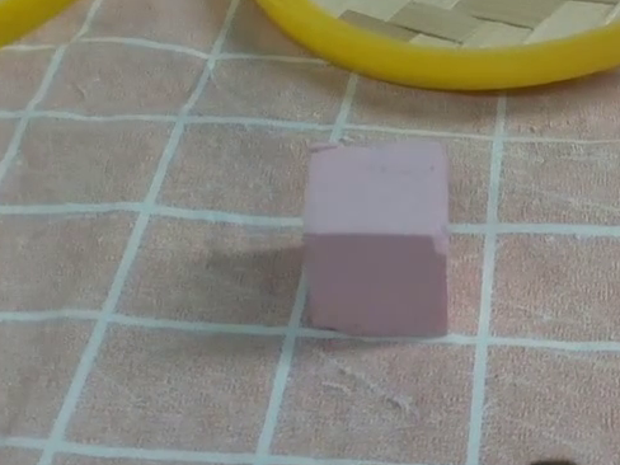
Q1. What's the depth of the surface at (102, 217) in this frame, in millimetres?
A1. 331 millimetres

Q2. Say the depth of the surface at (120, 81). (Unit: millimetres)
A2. 377 millimetres

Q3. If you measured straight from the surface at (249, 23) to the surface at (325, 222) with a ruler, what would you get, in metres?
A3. 0.147 metres

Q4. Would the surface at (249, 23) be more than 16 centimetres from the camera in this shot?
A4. Yes

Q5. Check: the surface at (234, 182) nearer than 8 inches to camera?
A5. No

